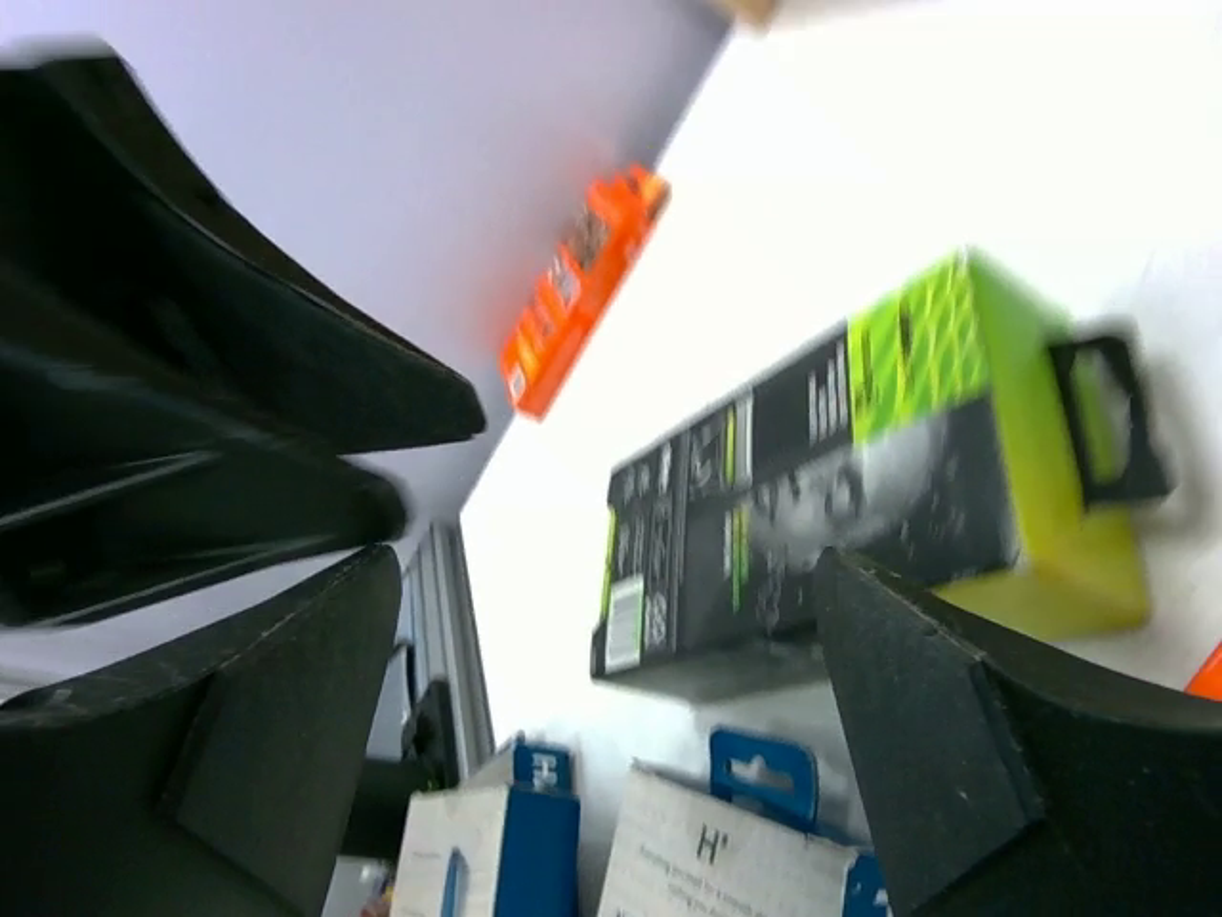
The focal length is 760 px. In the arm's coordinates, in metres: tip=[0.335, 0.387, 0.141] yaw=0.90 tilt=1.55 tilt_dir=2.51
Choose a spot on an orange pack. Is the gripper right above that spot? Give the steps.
Orange pack: pixel (600, 247)
Spot straight below the gripper: (592, 550)
Gap right in the image ≈ -0.170 m
Gap up in the image ≈ 0.367 m
Image right, in the arm's axes = (cos(yaw), sin(yaw)) = (cos(0.90), sin(0.90)) = (0.622, 0.783)
Image up, in the arm's axes = (-sin(yaw), cos(yaw)) = (-0.783, 0.622)
Move = gap right × image right + gap up × image up = -0.170 × (0.622, 0.783) + 0.367 × (-0.783, 0.622) = (-0.393, 0.095) m
Target = tip + move = (0.335, 0.387) + (-0.393, 0.095) = (-0.058, 0.482) m
Distance to move = √((-0.393)² + 0.095²) = 0.404 m
Lined up (within 0.02 m)? 0.404 ≥ 0.02, so no
